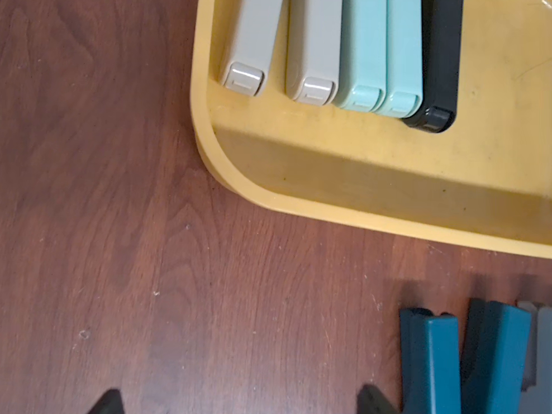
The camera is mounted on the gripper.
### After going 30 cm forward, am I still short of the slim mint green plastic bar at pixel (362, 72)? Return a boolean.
false

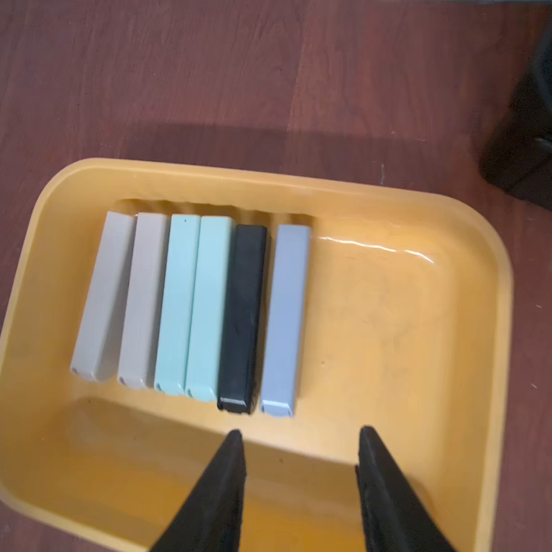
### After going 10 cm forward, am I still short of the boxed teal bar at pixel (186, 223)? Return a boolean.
true

